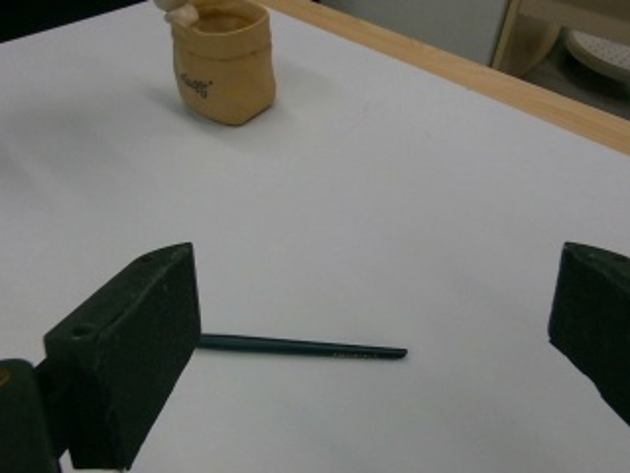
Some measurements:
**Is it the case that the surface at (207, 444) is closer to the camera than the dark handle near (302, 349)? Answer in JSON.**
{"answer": true}

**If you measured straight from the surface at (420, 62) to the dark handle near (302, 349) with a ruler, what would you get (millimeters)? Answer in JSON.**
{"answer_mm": 380}

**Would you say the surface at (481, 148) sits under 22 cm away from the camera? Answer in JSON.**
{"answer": false}

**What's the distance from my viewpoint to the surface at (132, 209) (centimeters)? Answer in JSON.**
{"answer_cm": 29.0}

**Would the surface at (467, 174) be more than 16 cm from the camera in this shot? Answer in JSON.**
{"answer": true}

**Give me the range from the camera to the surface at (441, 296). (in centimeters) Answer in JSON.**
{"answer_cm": 24.1}

